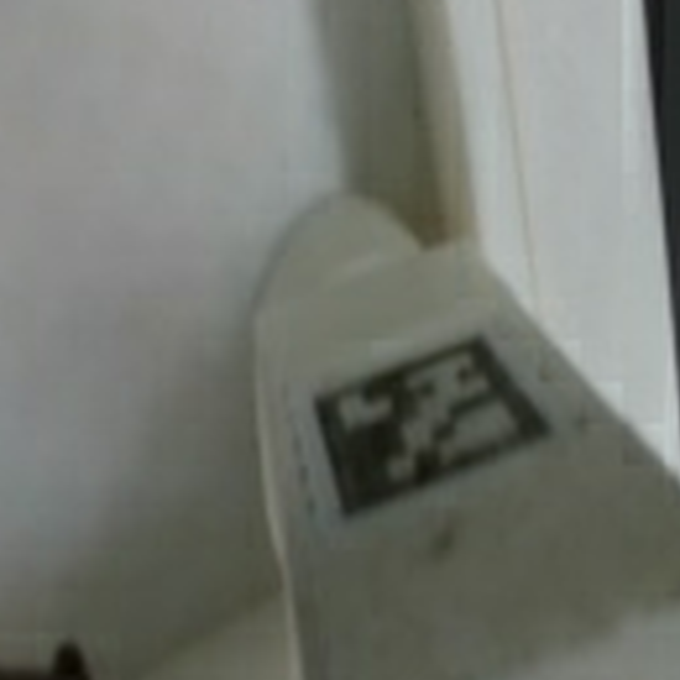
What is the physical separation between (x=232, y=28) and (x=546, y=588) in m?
0.084

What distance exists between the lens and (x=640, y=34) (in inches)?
4.43

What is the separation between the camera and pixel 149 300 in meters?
0.134

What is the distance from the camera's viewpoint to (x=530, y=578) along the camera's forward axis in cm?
6.4

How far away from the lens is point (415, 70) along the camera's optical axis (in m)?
0.135

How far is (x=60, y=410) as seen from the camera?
5.28 inches

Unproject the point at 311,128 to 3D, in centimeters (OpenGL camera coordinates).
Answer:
(-0.5, 1.9, -13.4)

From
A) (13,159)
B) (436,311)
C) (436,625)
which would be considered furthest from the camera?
(13,159)

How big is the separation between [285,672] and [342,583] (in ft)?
0.209

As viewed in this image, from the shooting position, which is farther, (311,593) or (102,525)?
(102,525)

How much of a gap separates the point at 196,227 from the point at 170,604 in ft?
0.120

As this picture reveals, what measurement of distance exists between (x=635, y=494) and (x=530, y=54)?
52 millimetres

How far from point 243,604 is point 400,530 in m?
0.076

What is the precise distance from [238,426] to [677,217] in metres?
0.083

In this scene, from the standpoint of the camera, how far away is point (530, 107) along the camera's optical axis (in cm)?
11.2

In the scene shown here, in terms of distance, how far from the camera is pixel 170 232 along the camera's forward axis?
13.3 centimetres

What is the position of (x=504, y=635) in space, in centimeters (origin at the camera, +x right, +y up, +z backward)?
(1.2, -1.2, -6.0)

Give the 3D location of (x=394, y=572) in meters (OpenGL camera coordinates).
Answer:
(0.005, -0.011, -0.068)

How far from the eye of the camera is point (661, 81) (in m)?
0.146

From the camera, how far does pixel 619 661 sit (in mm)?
59

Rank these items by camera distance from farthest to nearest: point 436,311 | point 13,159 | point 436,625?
point 13,159
point 436,311
point 436,625

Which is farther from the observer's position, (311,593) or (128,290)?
(128,290)
